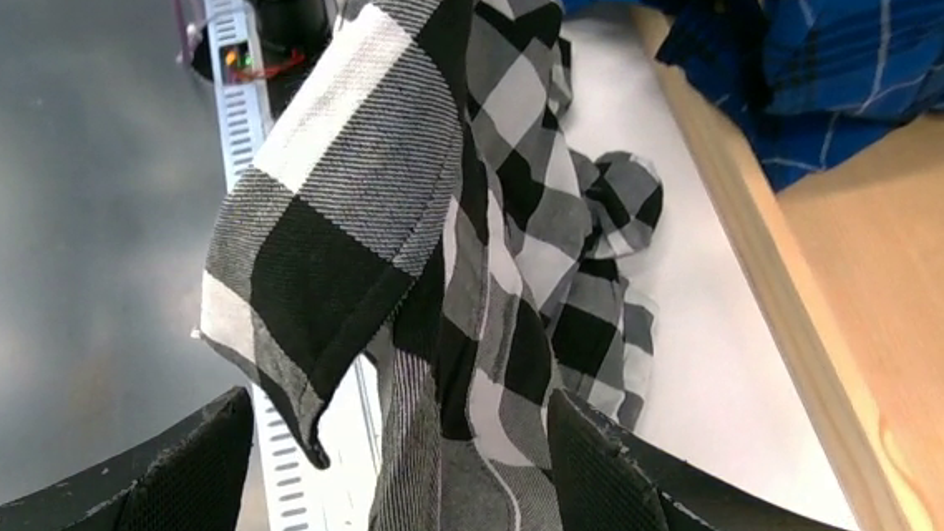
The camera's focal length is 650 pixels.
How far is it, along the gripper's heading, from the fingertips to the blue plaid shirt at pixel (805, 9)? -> 29.0cm
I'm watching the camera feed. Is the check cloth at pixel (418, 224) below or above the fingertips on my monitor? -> above
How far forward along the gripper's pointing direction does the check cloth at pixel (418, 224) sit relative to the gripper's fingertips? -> 1.6cm
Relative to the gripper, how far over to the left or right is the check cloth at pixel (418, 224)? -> 0.5cm to the right
